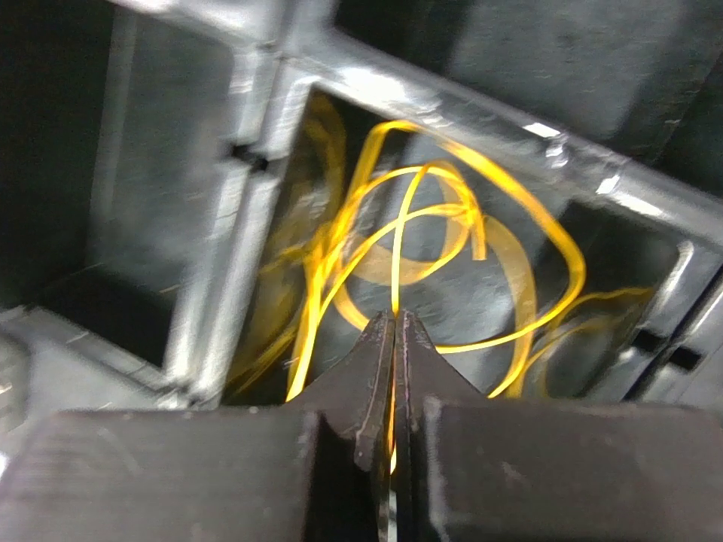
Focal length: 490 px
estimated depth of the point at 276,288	174 millimeters.
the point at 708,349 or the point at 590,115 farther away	The point at 590,115.
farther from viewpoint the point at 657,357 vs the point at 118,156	The point at 118,156.
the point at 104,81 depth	221 millimeters.
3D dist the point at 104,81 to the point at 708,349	249 millimeters.
